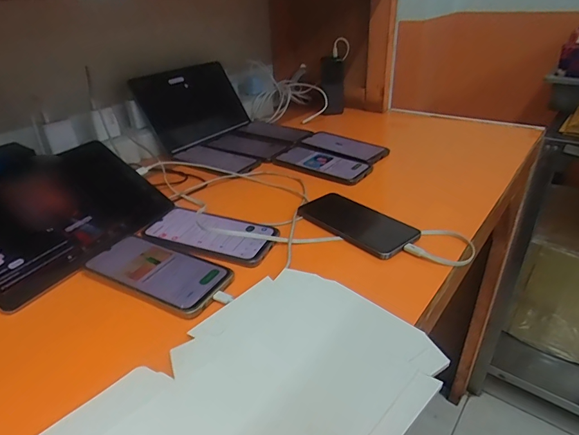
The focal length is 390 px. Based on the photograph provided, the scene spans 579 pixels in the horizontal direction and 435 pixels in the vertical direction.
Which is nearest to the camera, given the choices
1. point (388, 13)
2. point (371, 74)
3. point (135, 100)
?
point (135, 100)

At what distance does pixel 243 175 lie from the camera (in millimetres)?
666

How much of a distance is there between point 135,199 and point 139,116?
26.3 cm

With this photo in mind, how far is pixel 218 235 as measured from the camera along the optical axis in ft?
1.607

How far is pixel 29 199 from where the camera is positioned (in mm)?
480

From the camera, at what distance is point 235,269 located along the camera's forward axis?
1.484 ft

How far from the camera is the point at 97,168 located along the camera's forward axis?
55.1cm

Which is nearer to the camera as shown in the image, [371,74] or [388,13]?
[388,13]

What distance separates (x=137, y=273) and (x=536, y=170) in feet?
2.662

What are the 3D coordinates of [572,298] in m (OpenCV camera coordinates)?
(0.741, 0.212, 1.024)

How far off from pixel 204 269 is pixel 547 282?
989mm

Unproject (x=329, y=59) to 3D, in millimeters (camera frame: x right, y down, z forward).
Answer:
(92, -362, 909)

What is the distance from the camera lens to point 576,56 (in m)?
0.811

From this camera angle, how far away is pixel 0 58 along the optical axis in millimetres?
625

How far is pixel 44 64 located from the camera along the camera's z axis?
666 mm

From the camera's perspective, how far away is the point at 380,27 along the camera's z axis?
34.64 inches

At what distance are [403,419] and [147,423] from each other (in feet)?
0.632

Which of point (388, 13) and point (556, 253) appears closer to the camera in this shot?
point (388, 13)

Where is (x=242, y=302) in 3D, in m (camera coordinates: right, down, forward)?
(-0.049, 0.089, 0.404)

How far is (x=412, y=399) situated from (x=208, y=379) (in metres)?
0.167

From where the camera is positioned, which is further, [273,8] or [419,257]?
[273,8]

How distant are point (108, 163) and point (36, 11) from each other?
0.280 meters

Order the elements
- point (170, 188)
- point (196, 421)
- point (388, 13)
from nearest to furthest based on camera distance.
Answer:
point (196, 421)
point (170, 188)
point (388, 13)
